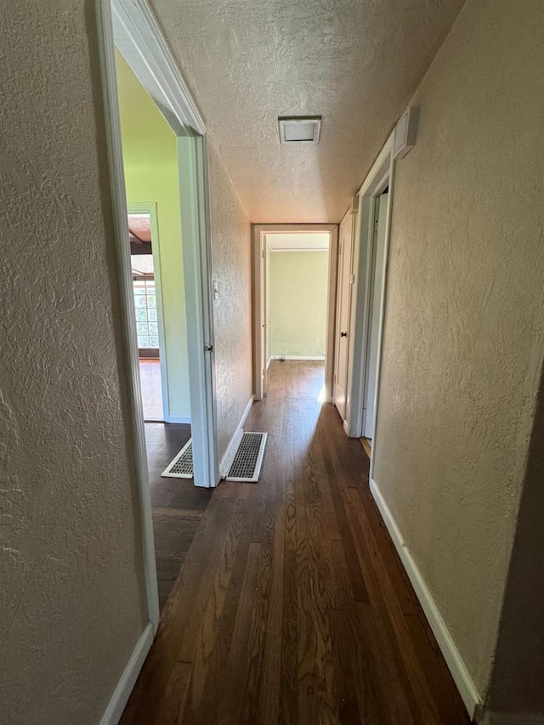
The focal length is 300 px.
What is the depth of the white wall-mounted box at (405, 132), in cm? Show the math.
Opposite edges: (408, 108), (402, 157)
True size: about 23.4 cm
Size in the image = sqrt((408 - 402)^2 + (157 - 108)^2) = 49 px
Depth = focal length * true size / size in the image = 300 * 23.4 / 49 = 143.3 cm
